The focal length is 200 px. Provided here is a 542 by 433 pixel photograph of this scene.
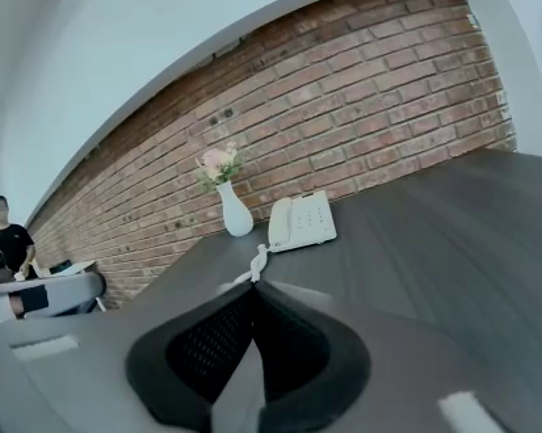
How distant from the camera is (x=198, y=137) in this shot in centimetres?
75.9

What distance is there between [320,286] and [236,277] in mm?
219

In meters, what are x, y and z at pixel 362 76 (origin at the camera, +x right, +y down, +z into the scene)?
(0.327, -0.469, 0.553)

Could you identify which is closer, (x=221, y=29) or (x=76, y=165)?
(x=221, y=29)

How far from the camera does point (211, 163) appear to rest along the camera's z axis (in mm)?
634

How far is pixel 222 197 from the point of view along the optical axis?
72.8 cm

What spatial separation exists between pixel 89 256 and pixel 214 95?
1.71 metres

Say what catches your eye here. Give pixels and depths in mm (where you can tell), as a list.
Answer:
- telephone (301,219): 554 mm
- person (7,240)

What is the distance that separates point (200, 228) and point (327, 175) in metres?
0.62

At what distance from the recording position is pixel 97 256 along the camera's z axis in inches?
50.76

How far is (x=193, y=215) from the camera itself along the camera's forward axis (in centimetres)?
90.3

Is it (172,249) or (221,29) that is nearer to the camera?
(221,29)

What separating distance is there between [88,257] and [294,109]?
198.0cm

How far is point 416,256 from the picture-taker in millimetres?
311

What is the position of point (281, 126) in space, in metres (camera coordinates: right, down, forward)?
(0.042, -0.328, 0.679)

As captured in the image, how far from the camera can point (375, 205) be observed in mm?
548

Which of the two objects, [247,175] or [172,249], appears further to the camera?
[172,249]

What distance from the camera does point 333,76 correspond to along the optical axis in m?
0.57
